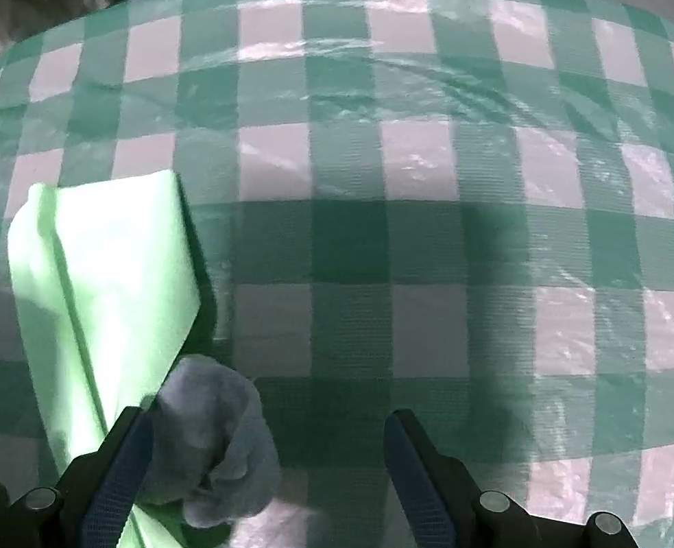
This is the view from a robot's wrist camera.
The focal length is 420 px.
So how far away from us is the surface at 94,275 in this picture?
15.4 cm, roughly.
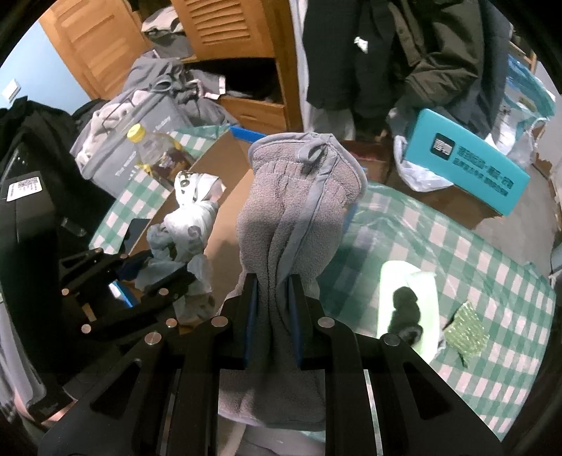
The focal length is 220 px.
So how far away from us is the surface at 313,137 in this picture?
13.9 cm, roughly.
